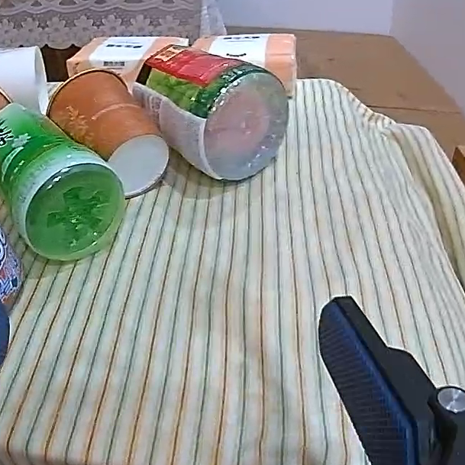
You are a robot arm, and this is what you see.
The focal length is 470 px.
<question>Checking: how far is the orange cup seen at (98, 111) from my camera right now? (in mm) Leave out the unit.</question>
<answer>326</answer>
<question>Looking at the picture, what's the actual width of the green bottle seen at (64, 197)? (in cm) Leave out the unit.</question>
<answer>5.8</answer>
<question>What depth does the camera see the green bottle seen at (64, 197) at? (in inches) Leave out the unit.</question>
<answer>10.2</answer>
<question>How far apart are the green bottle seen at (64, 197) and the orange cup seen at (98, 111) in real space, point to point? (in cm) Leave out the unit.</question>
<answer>8.9</answer>
